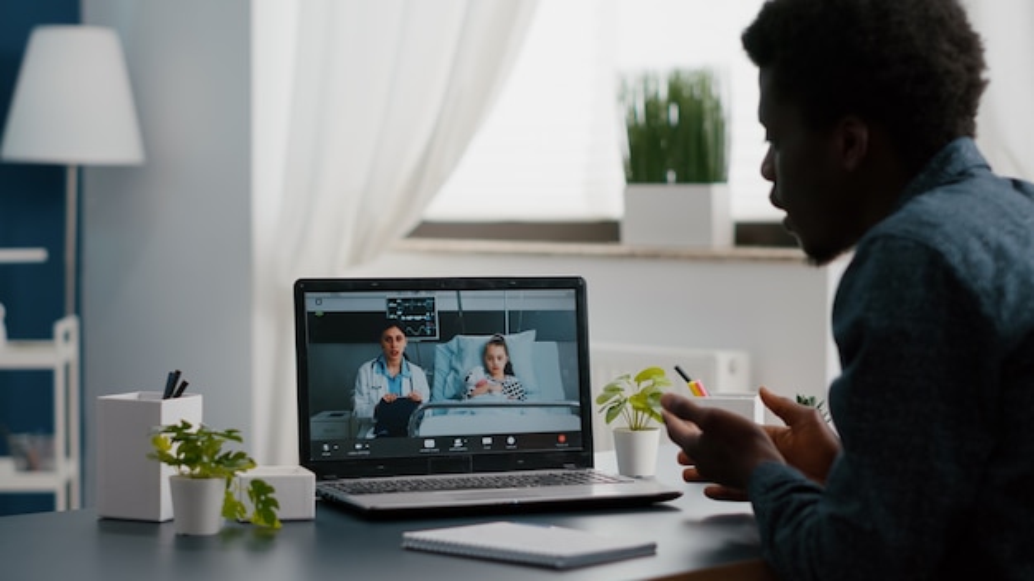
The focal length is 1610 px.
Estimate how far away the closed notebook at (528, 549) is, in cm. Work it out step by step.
Opposite edges: (401, 541), (656, 552)
Physical size ≈ 26.1 cm
Size in the image = √((656 - 401)² + (552 - 541)²) = 255 px
Distance = focal length · physical size / size in the image = 1610 · 26.1 / 255 = 164.8 cm
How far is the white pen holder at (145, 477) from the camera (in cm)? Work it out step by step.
Opposite edges: (148, 391), (148, 521)
Physical size ≈ 14.9 cm
Size in the image = 521 - 391 = 130 px
Distance = focal length · physical size / size in the image = 1610 · 14.9 / 130 = 184.5 cm
